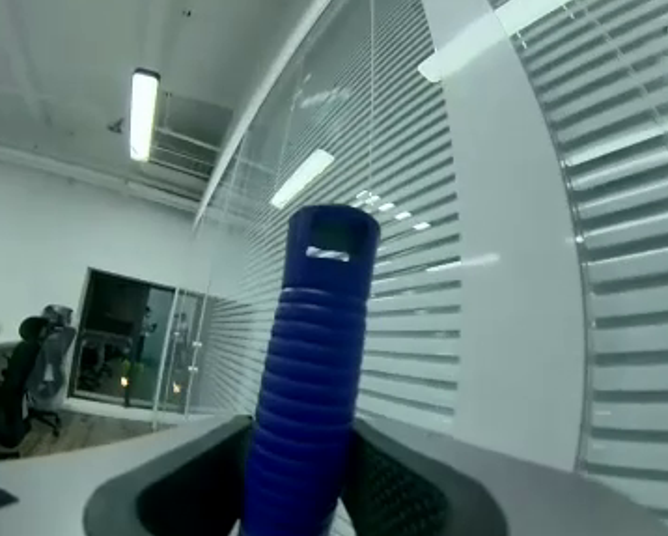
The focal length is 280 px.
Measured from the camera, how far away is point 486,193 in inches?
9.99

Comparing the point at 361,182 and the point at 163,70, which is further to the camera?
the point at 163,70

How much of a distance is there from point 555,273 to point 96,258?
167.92 inches

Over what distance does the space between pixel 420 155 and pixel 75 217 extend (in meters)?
4.303

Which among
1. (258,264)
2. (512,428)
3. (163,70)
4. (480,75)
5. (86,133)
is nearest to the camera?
(512,428)

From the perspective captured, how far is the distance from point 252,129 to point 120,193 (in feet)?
9.556

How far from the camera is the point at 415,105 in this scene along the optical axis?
0.388 m

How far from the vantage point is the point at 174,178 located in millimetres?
3338

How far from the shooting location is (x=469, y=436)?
20.6cm

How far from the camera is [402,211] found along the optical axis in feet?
1.181

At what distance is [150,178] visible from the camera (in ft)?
10.710

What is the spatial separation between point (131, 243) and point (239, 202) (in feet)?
9.847

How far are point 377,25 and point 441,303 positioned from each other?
0.669 metres

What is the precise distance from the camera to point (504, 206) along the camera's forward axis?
235 mm

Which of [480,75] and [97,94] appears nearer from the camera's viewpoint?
[480,75]

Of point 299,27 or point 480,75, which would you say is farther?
point 299,27

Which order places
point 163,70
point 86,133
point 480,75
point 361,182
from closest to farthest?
point 480,75 < point 361,182 < point 163,70 < point 86,133

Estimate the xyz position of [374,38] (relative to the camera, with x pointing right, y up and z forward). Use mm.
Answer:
(108, 531, 554)

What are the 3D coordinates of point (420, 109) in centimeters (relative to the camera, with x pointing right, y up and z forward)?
(13.0, 22.8, 37.6)

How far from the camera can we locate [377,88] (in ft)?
1.594

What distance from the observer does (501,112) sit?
0.250 meters

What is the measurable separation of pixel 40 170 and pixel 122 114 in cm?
147.3

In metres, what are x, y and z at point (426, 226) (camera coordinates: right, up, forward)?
(0.107, 0.047, 0.320)
